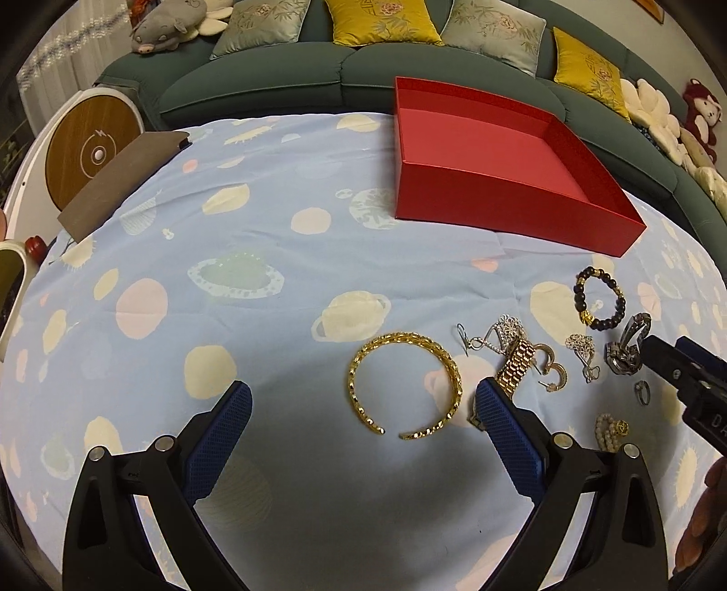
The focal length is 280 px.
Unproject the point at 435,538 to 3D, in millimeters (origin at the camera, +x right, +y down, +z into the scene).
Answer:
(35, 115, 101)

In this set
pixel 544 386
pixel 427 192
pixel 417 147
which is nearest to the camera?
pixel 544 386

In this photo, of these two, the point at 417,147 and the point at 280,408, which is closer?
the point at 280,408

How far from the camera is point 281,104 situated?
68.9 centimetres

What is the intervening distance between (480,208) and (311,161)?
16.0 centimetres

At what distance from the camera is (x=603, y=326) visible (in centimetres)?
15.7

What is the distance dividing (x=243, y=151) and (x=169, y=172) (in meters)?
0.099

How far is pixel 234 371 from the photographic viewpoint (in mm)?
142

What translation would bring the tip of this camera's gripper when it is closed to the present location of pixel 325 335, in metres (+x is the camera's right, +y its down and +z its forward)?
(-0.022, -0.018, 0.024)

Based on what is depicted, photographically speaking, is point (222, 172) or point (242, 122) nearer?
point (222, 172)

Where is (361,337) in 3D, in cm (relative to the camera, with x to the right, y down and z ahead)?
(-0.2, 1.7, 15.5)

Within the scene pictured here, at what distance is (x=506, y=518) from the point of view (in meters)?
0.103

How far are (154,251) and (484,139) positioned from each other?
14.73 inches

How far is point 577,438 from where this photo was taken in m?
0.122

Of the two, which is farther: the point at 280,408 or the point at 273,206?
the point at 273,206

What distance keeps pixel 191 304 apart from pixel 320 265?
3.63 inches

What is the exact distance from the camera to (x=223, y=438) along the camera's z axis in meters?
0.083

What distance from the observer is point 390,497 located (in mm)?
113

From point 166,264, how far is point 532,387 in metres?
0.269

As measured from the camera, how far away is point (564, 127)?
255mm

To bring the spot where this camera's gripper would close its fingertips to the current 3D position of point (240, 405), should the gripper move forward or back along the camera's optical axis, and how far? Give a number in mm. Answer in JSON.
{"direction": "back", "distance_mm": 31}

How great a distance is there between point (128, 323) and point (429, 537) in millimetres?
235

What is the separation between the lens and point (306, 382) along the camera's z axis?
142mm

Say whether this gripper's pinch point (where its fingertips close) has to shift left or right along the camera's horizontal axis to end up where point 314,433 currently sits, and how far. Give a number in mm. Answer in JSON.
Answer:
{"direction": "left", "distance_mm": 25}

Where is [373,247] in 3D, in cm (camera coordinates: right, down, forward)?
(0.6, -3.9, 18.7)

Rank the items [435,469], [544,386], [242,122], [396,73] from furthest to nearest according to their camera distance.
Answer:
[396,73] → [242,122] → [544,386] → [435,469]

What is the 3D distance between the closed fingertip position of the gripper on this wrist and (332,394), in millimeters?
21
